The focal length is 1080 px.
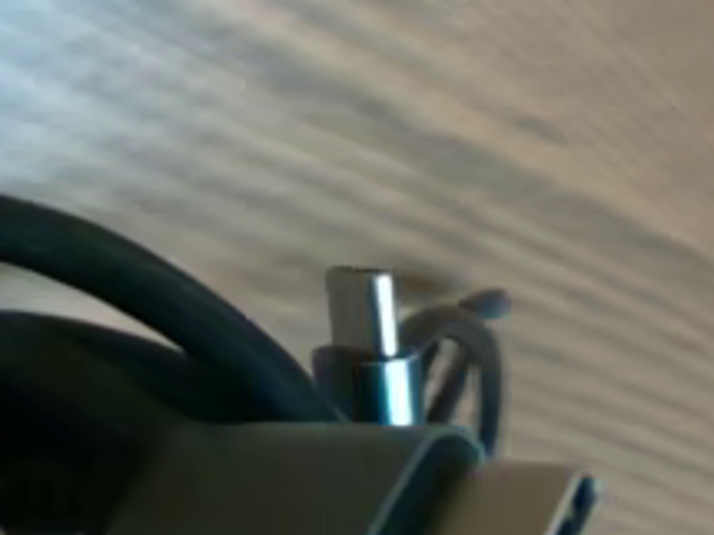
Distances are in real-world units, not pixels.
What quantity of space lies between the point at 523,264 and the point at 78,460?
21.7cm

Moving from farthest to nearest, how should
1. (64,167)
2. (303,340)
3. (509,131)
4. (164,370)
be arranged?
1. (509,131)
2. (303,340)
3. (64,167)
4. (164,370)

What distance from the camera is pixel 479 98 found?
28.0 centimetres

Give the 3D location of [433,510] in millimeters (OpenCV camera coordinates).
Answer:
(6, 18, 81)

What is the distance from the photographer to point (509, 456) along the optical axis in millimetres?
313

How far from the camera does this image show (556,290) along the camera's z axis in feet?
1.020

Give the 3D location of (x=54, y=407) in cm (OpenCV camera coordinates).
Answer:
(-2.6, 1.2, 9.5)

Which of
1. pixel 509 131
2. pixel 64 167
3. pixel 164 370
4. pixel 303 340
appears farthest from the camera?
pixel 509 131

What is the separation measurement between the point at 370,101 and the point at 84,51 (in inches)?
2.73

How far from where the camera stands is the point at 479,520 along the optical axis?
0.078m

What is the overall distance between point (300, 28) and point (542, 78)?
0.076 meters

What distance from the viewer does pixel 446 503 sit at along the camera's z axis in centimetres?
8.1

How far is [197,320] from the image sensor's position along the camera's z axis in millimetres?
99

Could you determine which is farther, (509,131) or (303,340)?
(509,131)

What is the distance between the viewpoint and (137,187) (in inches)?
9.10

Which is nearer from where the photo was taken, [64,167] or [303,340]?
[64,167]

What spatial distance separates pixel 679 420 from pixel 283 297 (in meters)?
0.170

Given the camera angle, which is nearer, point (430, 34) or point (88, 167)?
point (88, 167)

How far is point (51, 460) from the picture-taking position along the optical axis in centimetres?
9.8

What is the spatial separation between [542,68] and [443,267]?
0.060m

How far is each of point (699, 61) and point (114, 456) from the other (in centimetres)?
27.7

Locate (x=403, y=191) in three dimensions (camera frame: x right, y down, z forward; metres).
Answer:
(0.012, -0.018, 0.271)

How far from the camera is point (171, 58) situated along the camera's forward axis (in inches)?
9.07
